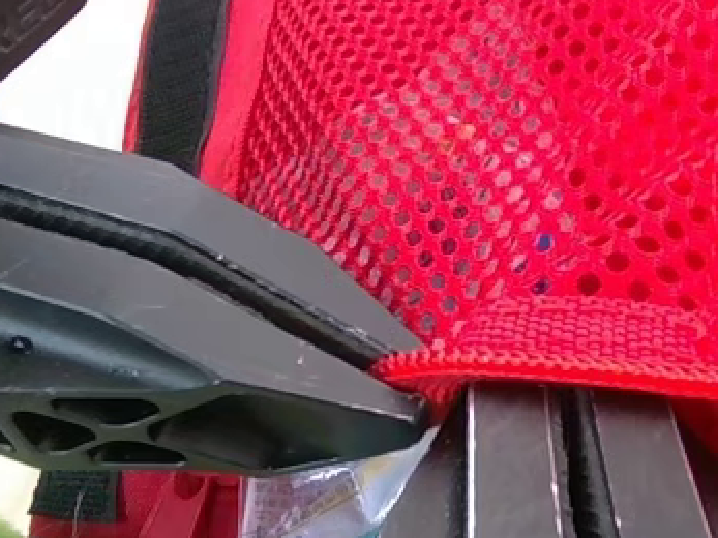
Input: What's the z-distance of the spot at (363,311) from the camera in centimeters? Number only.
Output: 9.9
Input: For this image, determine the depth of the spot at (284,313). Answer in centimeters. Number only.
Output: 9.6
Input: Looking at this photo, what's the depth of the spot at (665,30) in centimeters? Number only.
Output: 11.7
Input: Straight-line distance, the spot at (665,30) to the spot at (474,265) in centimeters? Number only.
Output: 4.5
Input: Does the spot at (193,52) appear closer to the camera than the spot at (474,265) in this picture?
Output: Nope
Input: What depth would a depth sensor at the camera report for the spot at (638,234) in centimeters? Number only.
Output: 10.0
Input: what's the real distance the spot at (363,311) to the spot at (193,52)
Answer in centimeters. Number only.
Output: 13.0
Input: How far is the spot at (131,181) from where the picture was taken in centimeters? Number only.
Output: 10.2
